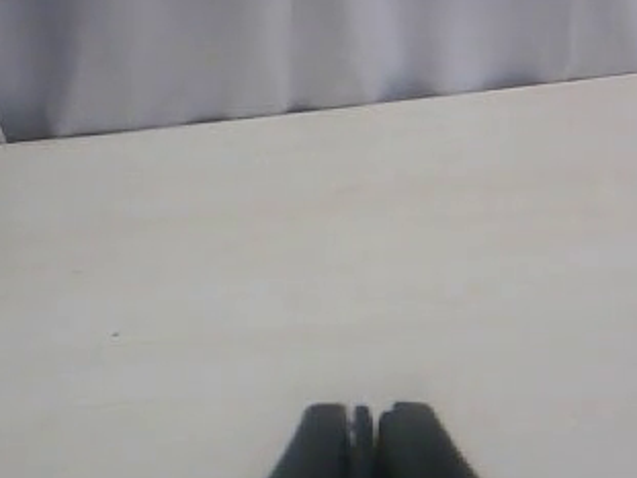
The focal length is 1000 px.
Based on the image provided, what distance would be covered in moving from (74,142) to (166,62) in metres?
0.09

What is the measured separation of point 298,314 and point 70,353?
110 mm

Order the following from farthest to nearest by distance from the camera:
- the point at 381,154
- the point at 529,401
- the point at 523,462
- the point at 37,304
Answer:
the point at 381,154 → the point at 37,304 → the point at 529,401 → the point at 523,462

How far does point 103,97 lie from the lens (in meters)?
0.70

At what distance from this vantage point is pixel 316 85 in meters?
0.69

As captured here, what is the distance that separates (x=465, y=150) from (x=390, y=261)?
5.08 inches

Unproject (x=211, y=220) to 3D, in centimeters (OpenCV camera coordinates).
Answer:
(-6.1, -1.1, 58.8)

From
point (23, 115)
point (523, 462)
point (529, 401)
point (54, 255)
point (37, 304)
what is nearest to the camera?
point (523, 462)

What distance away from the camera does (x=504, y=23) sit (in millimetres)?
664

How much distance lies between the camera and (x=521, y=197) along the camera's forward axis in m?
0.56

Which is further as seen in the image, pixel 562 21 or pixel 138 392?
pixel 562 21

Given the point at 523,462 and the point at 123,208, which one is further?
the point at 123,208

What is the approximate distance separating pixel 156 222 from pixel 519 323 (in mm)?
233

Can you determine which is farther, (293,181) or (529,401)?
(293,181)

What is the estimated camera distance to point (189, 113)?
0.70 meters

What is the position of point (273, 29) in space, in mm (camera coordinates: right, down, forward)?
(-29, -136, 662)

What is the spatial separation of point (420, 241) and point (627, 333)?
13.0 cm

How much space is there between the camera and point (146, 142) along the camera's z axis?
27.17 inches

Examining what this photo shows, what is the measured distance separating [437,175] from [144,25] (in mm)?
222

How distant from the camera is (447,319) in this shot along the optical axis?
47.7 cm

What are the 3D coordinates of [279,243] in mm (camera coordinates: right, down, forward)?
(-21, 2, 556)

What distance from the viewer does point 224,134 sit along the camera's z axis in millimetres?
687

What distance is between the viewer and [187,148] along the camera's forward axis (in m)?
0.68
